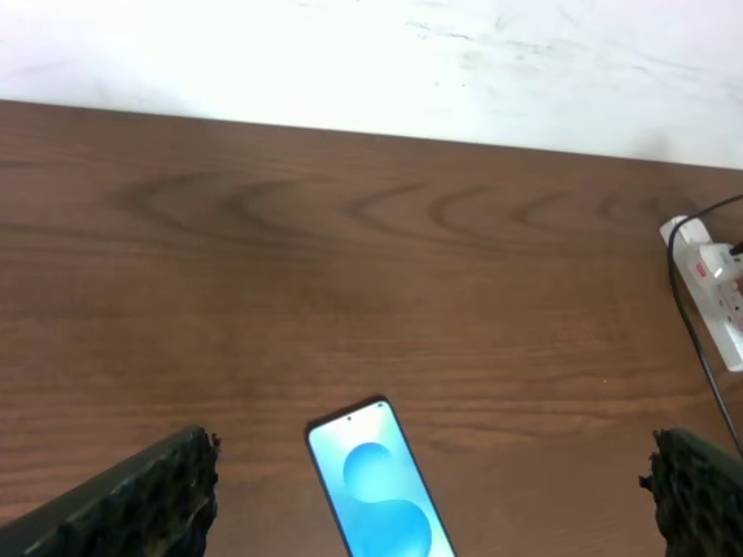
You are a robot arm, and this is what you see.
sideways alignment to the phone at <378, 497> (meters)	0.04 to the left
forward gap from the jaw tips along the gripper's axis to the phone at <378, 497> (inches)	8
